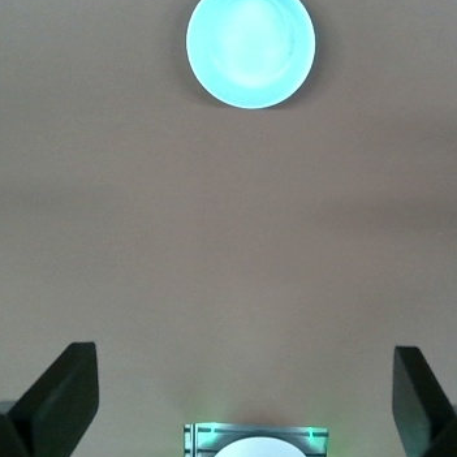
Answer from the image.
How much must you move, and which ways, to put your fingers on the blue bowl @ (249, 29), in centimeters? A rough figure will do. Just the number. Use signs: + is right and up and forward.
-2, +16, +36
